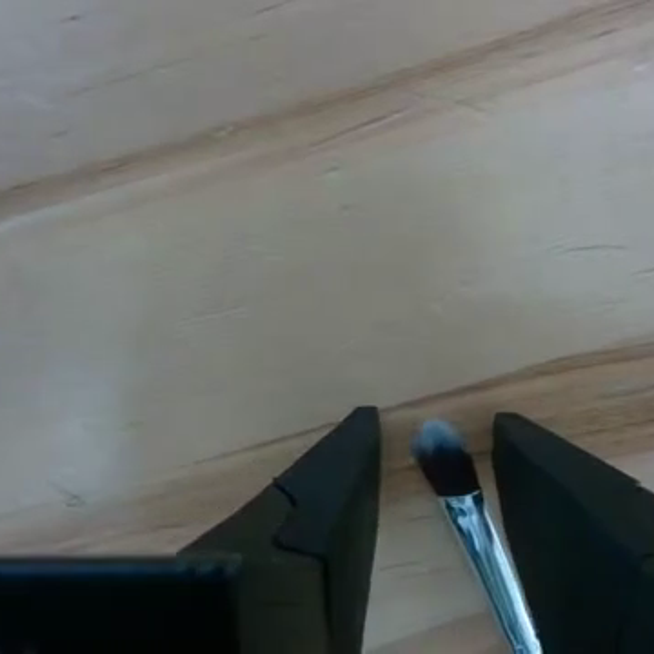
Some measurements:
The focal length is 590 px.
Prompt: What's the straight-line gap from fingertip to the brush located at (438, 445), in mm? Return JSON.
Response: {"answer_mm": 5}

